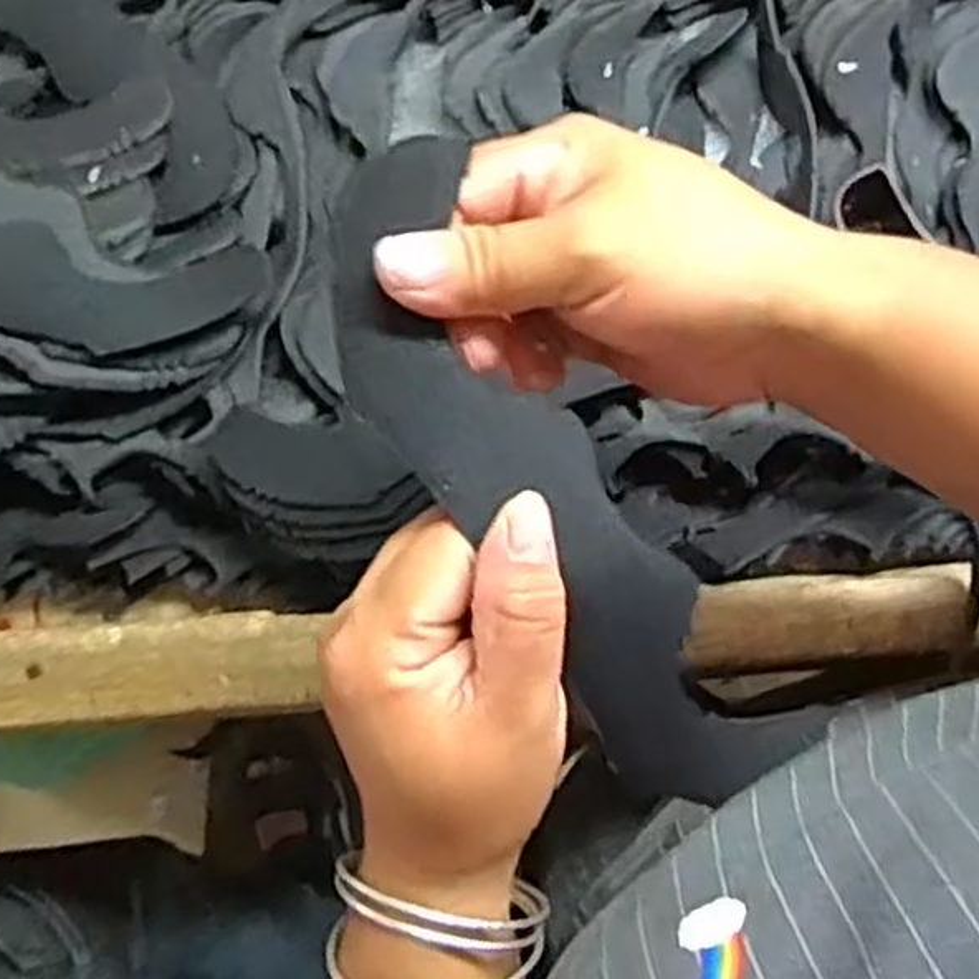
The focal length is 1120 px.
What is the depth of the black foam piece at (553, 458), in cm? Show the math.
Edges: (355, 169), (744, 789)
True size ≈ 20.5 cm
Size in pixels = √((744 − 355)² + (789 − 169)²) = 732 px
Depth = focal length × true size ÷ size in pixels = 1120 × 20.5 ÷ 732 = 31.4 cm
